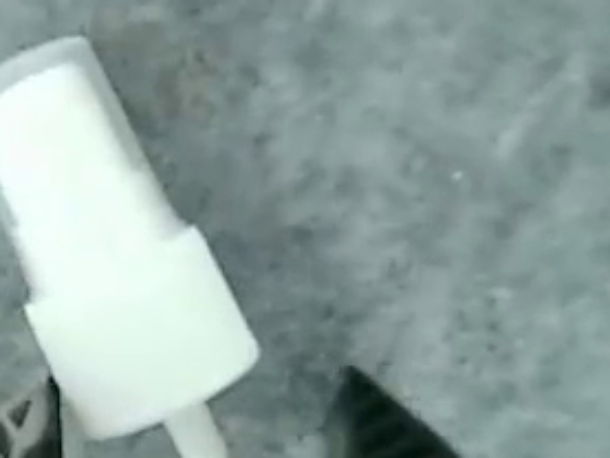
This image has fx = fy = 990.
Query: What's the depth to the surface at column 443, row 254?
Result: ~12.1 cm.
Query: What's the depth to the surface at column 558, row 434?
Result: ~12.6 cm.
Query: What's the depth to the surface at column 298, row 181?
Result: ~11.8 cm.
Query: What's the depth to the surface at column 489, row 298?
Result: ~12.2 cm.
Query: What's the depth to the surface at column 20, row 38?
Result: ~11.3 cm.
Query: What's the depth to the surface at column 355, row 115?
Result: ~11.7 cm.
